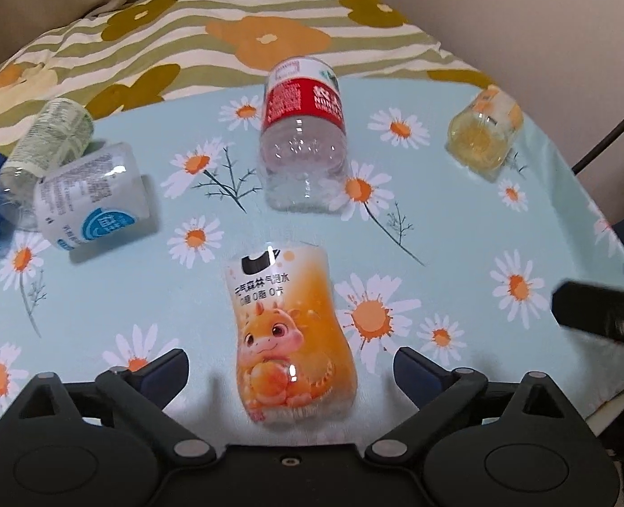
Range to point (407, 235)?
~24.3 cm
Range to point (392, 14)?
~76.1 cm
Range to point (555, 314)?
~11.0 cm
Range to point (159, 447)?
~5.6 cm
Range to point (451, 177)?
~27.8 cm
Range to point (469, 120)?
~25.4 cm
